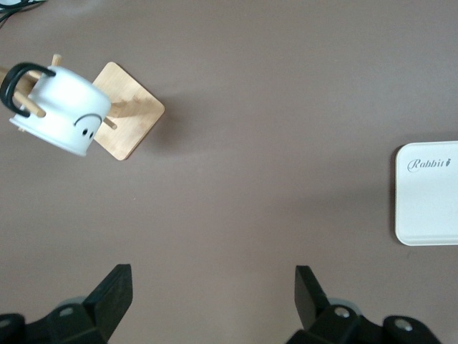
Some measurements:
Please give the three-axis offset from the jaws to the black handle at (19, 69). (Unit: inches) left 8.6, up 6.4 and forward 5.8
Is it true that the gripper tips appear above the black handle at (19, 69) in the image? no
